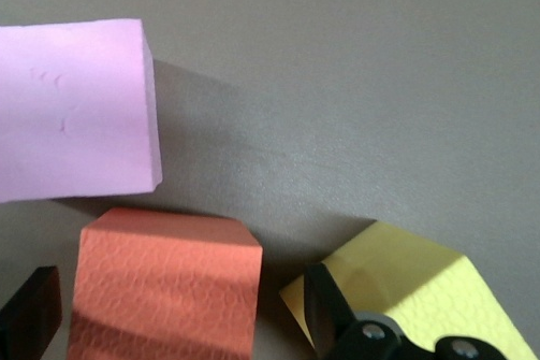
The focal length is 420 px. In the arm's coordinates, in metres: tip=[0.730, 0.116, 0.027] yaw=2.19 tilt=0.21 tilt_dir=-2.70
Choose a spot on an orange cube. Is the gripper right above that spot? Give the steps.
Orange cube: pixel (168, 290)
Where the gripper would land: (183, 271)
Gap right in the picture ≈ -0.004 m
Gap up in the picture ≈ 0.003 m
Picture right, in the arm's axes = (cos(yaw), sin(yaw)) = (cos(2.19), sin(2.19)) = (-0.580, 0.814)
Picture up, in the arm's axes = (-sin(yaw), cos(yaw)) = (-0.814, -0.580)
Move = gap right * picture right + gap up * picture up = -0.004 * (-0.580, 0.814) + 0.003 * (-0.814, -0.580) = (0.000, -0.005) m
New position = tip + move = (0.730, 0.116) + (0.000, -0.005) = (0.730, 0.111) m
Length of the move = sqrt(0.000^2 + (-0.005)^2) = 0.005 m
Lined up (within 0.02 m)? 0.005 < 0.02, so yes
